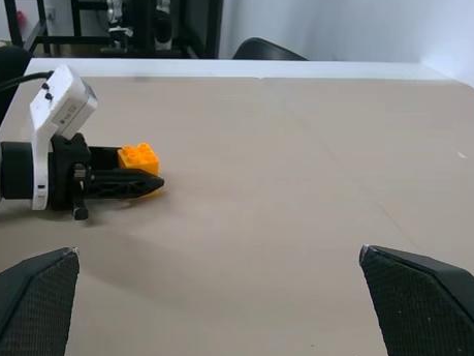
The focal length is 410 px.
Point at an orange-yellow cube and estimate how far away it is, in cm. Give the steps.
Position in the image: (139, 156)
Opposite edges: (118, 159), (157, 159)
Apparent size = 157 − 118 = 39 px
True size ≈ 3.6 cm
Depth = focal length × true size / apparent size = 410 × 3.6 / 39 = 37.8 cm
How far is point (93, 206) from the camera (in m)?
0.362
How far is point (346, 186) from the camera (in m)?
0.412
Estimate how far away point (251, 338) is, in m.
0.255
